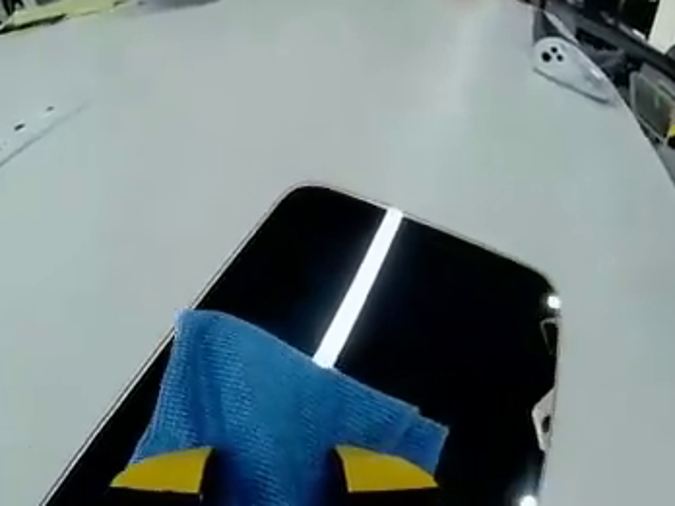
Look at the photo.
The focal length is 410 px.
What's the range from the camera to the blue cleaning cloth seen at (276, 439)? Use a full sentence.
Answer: The estimated depth of the blue cleaning cloth seen at (276, 439) from the camera is 11.5 centimetres.
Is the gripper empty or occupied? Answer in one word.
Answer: Occupied
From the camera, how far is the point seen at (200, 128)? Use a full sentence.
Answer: From where the picture was taken, the point seen at (200, 128) is about 26.9 centimetres away.
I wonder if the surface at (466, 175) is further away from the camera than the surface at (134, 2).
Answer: no
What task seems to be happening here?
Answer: The gripper seems to be wiping the shiny black screen with a cloth.
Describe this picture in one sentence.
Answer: A gripper with yellow-tipped jaws holds a blue cloth over a shiny black device with rounded corners, which lies on a pale work surface with a few other items near the edges.
